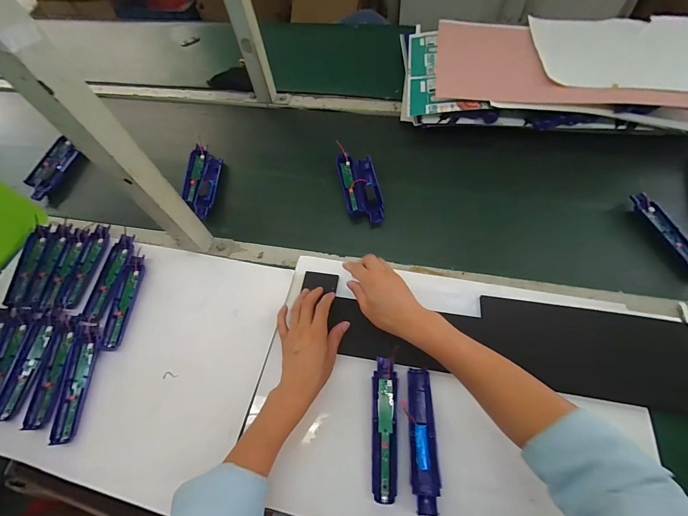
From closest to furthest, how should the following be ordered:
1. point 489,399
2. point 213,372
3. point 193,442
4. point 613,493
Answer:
point 613,493 < point 489,399 < point 193,442 < point 213,372

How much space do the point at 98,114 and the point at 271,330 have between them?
1.184 feet

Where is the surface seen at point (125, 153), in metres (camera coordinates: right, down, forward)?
(-0.280, -0.134, 0.393)

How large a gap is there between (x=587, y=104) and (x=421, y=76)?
35.4 centimetres

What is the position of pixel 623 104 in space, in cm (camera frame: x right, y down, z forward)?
(55.4, -30.4, 60.8)

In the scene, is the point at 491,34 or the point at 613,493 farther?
the point at 491,34

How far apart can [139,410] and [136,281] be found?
0.733 feet

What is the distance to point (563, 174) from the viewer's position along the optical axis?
2.077 feet

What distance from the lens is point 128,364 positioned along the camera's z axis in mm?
490

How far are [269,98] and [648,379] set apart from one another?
95.5 centimetres

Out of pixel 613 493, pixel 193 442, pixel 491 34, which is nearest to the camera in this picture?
pixel 613 493

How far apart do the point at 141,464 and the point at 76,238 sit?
0.459 metres

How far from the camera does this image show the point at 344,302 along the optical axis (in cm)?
52.3

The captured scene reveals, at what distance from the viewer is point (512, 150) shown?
686 mm

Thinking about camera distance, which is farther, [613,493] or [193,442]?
[193,442]

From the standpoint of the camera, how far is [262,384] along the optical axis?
465 mm

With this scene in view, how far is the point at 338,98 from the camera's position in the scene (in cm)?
78.9

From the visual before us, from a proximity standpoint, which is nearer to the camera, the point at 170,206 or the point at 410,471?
the point at 410,471

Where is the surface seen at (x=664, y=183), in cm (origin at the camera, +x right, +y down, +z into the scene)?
(64.2, -15.0, 61.3)

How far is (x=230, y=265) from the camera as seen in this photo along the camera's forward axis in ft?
1.867

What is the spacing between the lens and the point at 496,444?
414 mm

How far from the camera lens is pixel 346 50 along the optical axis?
3.087ft

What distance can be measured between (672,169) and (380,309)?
2.314ft
